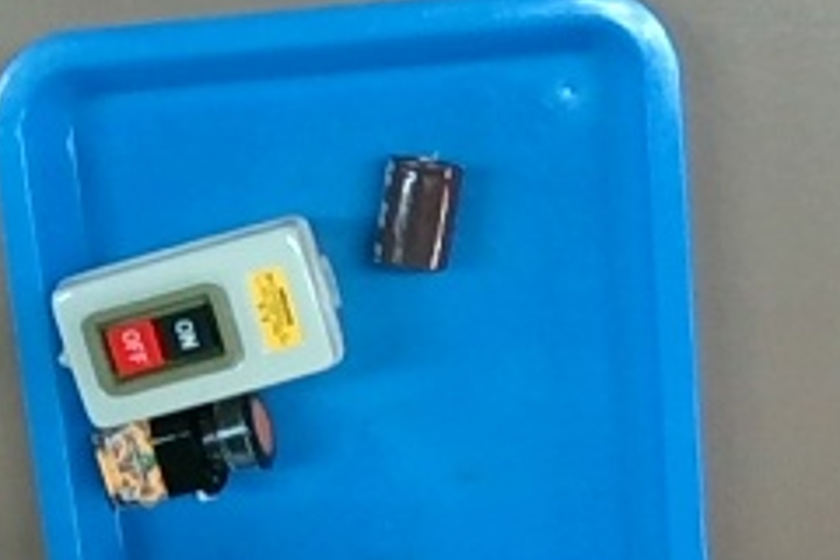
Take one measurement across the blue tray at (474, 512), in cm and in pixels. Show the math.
Physical span ~ 26.0 cm
Edge pixels: (33, 442), (693, 387)
Span in the image = sqrt((693 - 33)**2 + (442 - 387)**2) = 662 px
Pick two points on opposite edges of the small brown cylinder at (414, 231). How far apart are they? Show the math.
Physical span ~ 4.3 cm
Edge pixels: (408, 271), (426, 160)
Span in the image = sqrt((426 - 408)**2 + (271 - 160)**2) = 112 px
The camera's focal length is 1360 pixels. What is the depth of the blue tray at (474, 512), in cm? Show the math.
Depth = focal length * physical span / span in the image = 1360 * 26.0 / 662 = 53.4 cm
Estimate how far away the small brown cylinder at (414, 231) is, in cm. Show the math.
Depth = focal length * physical span / span in the image = 1360 * 4.3 / 112 = 52.2 cm
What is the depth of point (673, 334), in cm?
52.6
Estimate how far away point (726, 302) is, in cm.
55.4
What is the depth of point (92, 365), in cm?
50.6
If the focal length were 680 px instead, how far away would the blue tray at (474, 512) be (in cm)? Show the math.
Depth = focal length * physical span / span in the image = 680 * 26.0 / 662 = 26.7 cm
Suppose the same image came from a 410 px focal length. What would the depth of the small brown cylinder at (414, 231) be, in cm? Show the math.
Depth = focal length * physical span / span in the image = 410 * 4.3 / 112 = 15.7 cm
